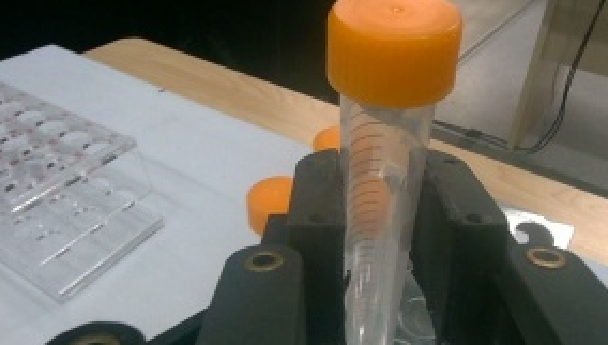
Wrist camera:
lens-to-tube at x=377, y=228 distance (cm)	8.4
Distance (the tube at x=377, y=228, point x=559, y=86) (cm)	180.9
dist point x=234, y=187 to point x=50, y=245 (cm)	13.1
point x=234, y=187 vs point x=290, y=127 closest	point x=234, y=187
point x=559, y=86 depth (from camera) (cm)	161.5
